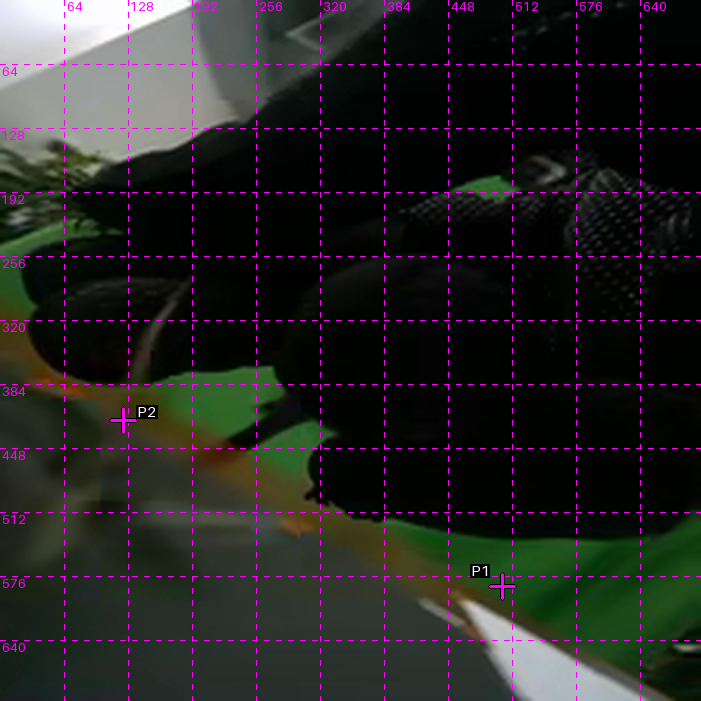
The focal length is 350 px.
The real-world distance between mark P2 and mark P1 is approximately 119 cm.
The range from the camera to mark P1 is 116 cm.
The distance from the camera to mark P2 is 31 cm.
